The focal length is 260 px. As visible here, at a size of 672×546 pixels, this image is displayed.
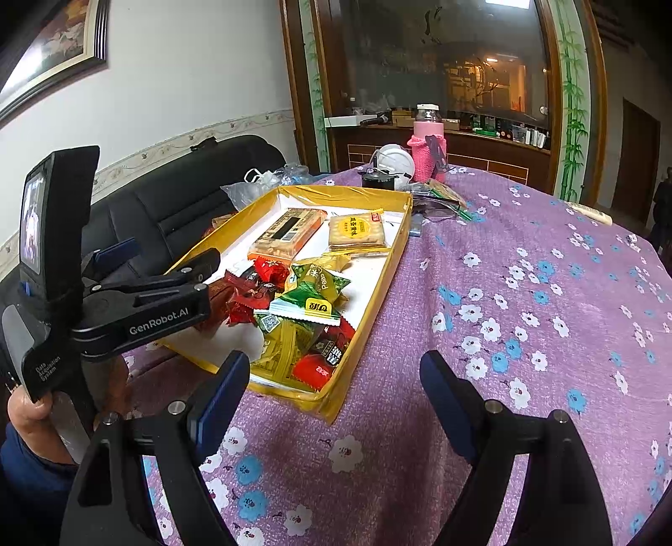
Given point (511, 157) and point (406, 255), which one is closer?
point (406, 255)

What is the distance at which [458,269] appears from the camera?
275 millimetres

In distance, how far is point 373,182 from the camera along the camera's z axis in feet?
1.339

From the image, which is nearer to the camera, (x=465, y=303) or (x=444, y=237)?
(x=465, y=303)

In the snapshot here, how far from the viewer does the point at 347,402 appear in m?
0.171

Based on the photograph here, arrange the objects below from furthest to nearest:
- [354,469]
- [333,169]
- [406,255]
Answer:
[333,169] → [406,255] → [354,469]

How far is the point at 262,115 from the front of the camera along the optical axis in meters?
1.441

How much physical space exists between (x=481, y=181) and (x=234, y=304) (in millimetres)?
592

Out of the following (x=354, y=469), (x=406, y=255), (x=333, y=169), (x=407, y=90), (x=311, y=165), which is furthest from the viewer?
(x=311, y=165)

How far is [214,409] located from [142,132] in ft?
4.873

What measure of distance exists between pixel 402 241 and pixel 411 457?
225mm

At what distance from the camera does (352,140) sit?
130.0cm

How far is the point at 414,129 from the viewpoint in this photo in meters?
0.478

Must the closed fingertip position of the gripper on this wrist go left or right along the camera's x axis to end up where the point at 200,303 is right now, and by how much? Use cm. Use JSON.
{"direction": "left", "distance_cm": 7.3}

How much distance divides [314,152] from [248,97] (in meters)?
0.620

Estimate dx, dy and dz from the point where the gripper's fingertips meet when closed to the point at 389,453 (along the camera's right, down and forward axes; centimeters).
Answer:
(3.3, 7.1, 0.6)

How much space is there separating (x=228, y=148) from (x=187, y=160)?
24.7 cm

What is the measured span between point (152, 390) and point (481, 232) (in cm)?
45.5

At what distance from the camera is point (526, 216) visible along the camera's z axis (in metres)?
0.376

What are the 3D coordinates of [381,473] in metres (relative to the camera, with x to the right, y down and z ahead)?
(0.028, 0.116, 0.124)

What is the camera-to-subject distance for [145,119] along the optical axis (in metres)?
0.856

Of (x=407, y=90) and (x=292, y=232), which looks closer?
(x=292, y=232)

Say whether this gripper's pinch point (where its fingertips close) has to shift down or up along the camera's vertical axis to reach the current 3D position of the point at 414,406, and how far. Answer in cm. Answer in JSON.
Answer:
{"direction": "down", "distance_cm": 4.9}

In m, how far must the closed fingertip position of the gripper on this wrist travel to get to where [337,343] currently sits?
0.057

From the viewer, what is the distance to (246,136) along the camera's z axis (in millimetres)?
1269

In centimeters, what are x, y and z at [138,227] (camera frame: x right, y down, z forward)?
(-81.9, -23.0, 82.9)

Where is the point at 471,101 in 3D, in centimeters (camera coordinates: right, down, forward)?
(70.4, -93.9, 94.5)
